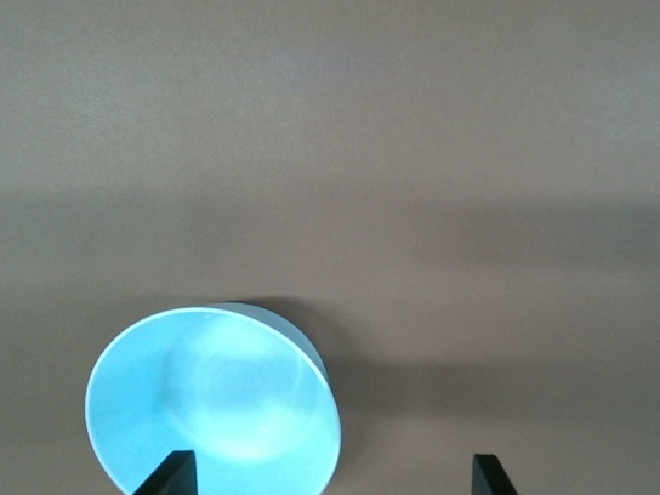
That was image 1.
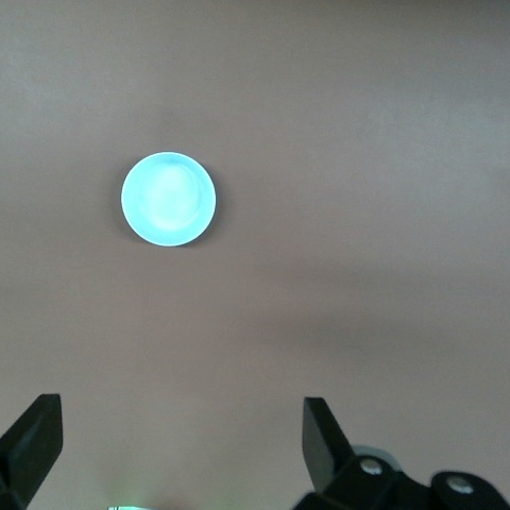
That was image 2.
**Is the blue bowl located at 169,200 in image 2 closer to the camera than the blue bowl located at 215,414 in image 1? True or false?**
False

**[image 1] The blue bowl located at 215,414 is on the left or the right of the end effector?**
left

